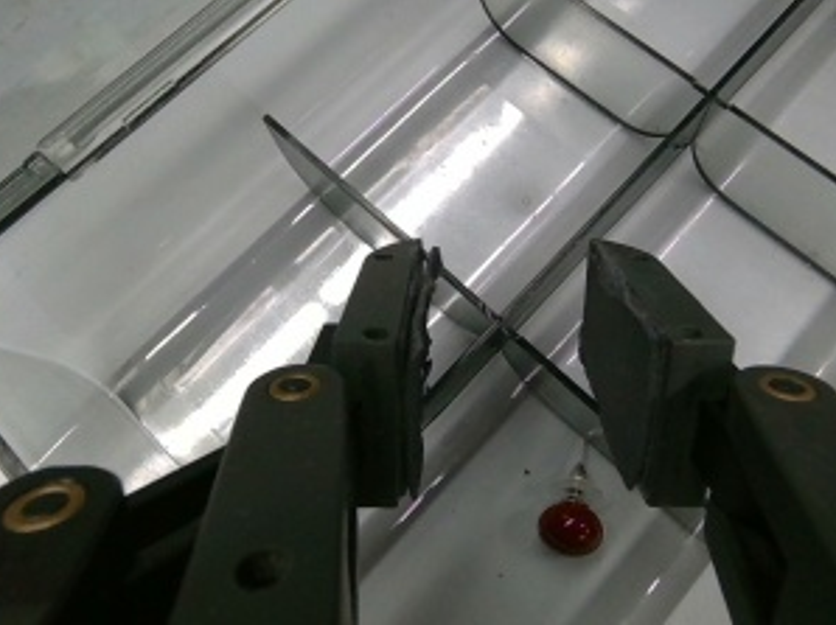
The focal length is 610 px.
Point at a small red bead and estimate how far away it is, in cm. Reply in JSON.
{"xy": [568, 522], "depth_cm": 10.4}
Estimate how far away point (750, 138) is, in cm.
11.3
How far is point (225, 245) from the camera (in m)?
0.134
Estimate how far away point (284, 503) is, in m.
0.046
